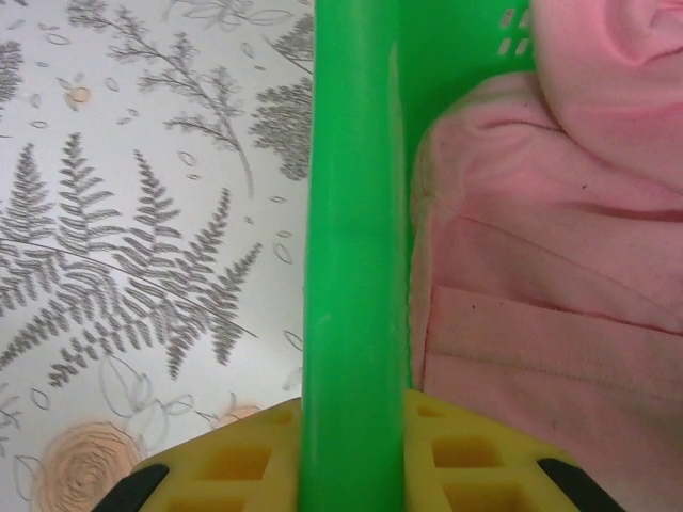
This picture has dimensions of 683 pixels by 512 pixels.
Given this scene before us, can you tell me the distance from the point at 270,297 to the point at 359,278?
0.347 ft

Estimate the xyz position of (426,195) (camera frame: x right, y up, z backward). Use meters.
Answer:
(0.032, 0.024, -0.164)

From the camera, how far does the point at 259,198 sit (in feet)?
0.577

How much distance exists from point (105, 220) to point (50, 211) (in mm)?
24

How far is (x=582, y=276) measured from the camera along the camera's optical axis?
0.149 metres

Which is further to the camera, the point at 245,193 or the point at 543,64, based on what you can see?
the point at 245,193

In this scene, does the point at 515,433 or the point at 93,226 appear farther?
the point at 93,226

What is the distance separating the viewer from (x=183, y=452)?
0.219ft

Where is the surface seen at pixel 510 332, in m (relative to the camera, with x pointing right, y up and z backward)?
(0.061, -0.028, -0.152)

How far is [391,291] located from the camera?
0.069 metres

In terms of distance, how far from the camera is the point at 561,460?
6.3 cm

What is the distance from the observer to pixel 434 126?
0.165m

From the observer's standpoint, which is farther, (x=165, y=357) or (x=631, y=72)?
(x=165, y=357)

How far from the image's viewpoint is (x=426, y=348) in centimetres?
15.5

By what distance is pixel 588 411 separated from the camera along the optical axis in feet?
0.477

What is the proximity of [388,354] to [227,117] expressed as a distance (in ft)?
0.501

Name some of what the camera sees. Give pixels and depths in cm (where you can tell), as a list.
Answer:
- green plastic mesh basket (352, 212)
- plain salmon-pink cloth t-shirt (544, 267): 15.2 cm

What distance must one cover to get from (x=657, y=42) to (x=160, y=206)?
0.623 ft
